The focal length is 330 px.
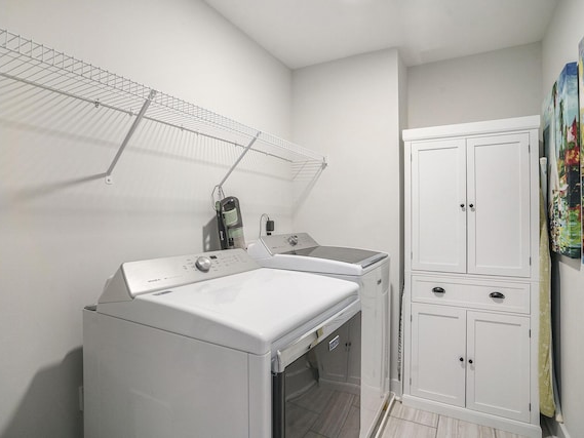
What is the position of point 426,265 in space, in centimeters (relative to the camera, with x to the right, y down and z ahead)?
(97, 33, 236)

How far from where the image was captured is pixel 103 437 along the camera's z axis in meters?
1.20

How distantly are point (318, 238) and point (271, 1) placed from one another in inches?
68.4

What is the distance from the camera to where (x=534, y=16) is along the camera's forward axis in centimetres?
213

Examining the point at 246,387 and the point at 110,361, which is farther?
the point at 110,361

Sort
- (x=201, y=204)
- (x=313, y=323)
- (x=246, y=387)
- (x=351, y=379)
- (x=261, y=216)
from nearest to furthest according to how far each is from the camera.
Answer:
1. (x=246, y=387)
2. (x=313, y=323)
3. (x=351, y=379)
4. (x=201, y=204)
5. (x=261, y=216)

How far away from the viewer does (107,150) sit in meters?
1.46

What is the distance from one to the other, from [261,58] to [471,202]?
1873 mm

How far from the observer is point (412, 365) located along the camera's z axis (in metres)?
2.37

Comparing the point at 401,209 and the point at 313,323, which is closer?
the point at 313,323

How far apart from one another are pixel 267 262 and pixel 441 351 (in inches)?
55.6

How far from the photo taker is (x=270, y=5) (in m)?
2.04

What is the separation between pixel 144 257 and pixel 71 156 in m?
0.55

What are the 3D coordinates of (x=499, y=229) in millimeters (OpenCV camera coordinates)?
(1381, 68, 2165)

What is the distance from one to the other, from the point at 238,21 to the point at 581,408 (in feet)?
9.61

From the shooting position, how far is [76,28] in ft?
4.39

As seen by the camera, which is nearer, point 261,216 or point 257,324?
point 257,324

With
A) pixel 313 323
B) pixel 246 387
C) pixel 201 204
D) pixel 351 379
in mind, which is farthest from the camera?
pixel 201 204

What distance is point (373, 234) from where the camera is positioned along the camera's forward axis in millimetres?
2590

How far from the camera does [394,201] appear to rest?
251 cm

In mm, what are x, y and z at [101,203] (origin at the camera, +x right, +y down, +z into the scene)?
(-821, -66, 1433)

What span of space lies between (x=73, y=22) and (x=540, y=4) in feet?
8.34

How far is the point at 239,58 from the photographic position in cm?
228
